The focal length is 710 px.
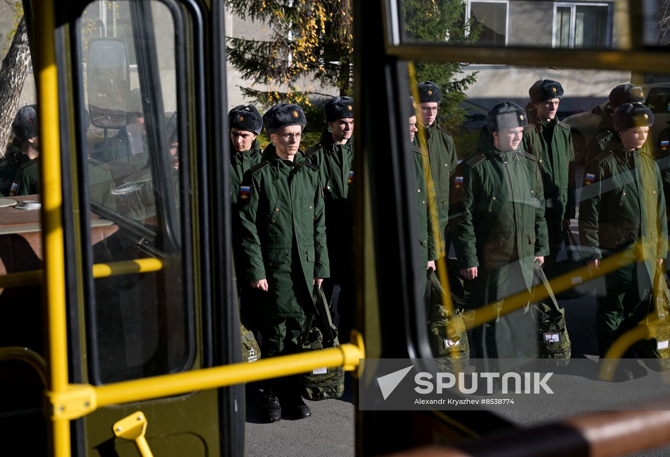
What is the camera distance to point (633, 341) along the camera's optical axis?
382cm

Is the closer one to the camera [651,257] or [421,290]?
[421,290]

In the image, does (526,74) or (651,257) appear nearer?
(526,74)

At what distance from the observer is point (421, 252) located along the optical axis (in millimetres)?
1868

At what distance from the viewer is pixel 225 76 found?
1788 mm

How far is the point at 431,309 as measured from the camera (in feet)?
8.26

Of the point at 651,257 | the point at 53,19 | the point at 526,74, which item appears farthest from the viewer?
the point at 651,257

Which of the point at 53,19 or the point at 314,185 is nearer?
the point at 53,19

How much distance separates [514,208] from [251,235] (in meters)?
1.38

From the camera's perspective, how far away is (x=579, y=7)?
3.62 feet

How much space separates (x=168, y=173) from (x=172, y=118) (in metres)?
0.15

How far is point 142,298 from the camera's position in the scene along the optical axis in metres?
1.95

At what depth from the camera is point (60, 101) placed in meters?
1.48

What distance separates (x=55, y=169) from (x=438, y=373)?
0.96m

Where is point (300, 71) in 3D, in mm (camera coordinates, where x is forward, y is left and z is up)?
(10812, 530, 2396)

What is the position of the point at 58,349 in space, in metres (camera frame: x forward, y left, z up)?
(1.46, 0.57, -0.25)

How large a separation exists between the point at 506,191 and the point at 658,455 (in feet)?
4.27

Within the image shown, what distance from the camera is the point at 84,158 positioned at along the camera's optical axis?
1548 mm

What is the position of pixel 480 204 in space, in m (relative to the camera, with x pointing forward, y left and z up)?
(3.28, -0.67, 0.11)

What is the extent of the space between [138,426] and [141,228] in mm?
566

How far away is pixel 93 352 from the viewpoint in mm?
1606

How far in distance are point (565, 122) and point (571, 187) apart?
25.2 inches

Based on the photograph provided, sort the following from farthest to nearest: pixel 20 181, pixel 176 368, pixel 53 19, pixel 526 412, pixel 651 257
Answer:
pixel 20 181 > pixel 651 257 > pixel 526 412 > pixel 176 368 > pixel 53 19
